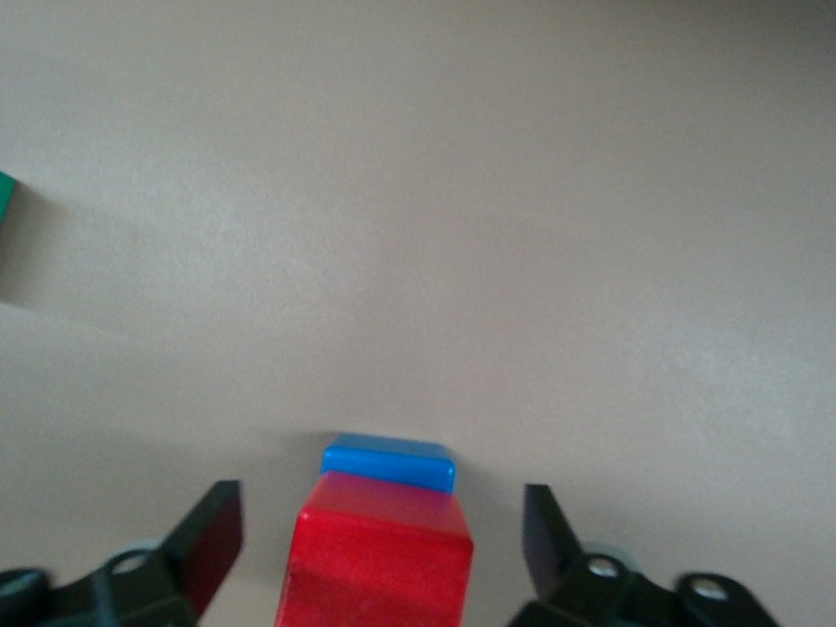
Tell me if the tool tip is pointed at the blue block @ (410, 463) with no more than 2 cm of miss. Return a boolean.
Answer: True
How much do the fingers need to go left or right to get in line with the green block @ (7, 183)? In cm, please.
Answer: left: 18.0
how much further does the gripper need to advance to be level with the green block @ (7, 183)
In cm, please. Leave out the unit.
Answer: 8.3
The blue block @ (410, 463) — how far ahead of the fingertips along the approach axis? In cm, please. Leave out the unit.
Answer: 2.6
Tell me the gap between the fingertips and the red block @ (382, 549). In cm, please. Leave out the unit.
Answer: 2.8
